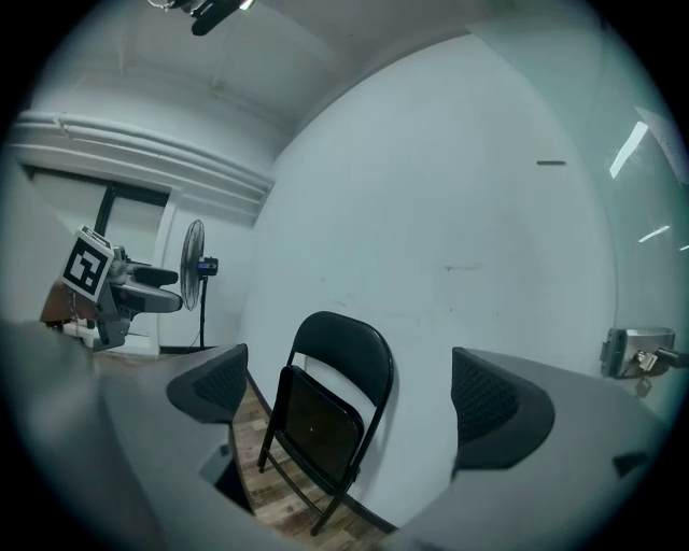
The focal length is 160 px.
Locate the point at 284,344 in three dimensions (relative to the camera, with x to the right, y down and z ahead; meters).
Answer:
(-0.335, 0.407, 0.842)

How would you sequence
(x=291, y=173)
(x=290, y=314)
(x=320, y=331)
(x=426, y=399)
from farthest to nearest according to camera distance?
(x=291, y=173) > (x=290, y=314) > (x=320, y=331) > (x=426, y=399)

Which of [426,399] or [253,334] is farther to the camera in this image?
[253,334]

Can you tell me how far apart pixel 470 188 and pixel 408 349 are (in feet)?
1.501

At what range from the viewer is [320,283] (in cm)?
69.6

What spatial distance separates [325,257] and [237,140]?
2.186m

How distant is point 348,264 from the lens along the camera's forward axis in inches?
23.68

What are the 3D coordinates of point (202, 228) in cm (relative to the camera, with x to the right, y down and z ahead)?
(-121.6, -38.1, 111.5)

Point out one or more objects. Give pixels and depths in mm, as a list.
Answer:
- chair [322,414]: 432 mm

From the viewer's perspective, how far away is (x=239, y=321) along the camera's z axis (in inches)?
67.99

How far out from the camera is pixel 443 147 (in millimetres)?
393

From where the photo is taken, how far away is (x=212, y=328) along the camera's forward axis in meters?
1.516

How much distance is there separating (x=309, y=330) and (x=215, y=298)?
1.613 metres

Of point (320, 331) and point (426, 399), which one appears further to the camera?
point (320, 331)

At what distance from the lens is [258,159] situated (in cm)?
170.9

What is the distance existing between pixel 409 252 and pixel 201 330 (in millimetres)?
1752

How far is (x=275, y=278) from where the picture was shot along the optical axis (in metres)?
1.066

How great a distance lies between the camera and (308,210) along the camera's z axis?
89.6 cm
